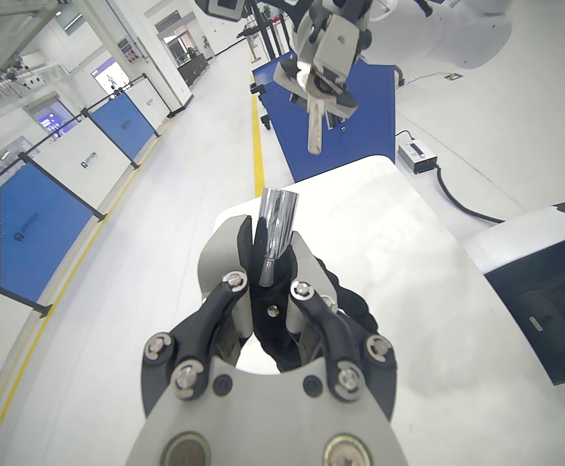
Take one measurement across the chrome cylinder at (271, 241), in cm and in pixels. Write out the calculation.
Real size ≈ 5.0 cm
Opposite edges: (264, 284), (281, 189)
Apparent size = √((281 - 264)² + (284 - 189)²) = 97 px
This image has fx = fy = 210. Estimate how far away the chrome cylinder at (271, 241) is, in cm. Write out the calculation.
Depth = focal length · real size / apparent size = 210 · 5.0 / 97 = 10.8 cm
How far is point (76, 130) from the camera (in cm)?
292.7
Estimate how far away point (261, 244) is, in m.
0.11
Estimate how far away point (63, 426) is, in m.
1.17
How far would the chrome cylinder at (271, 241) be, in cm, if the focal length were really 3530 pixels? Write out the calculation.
Depth = focal length · real size / apparent size = 3530 · 5.0 / 97 = 182.0 cm
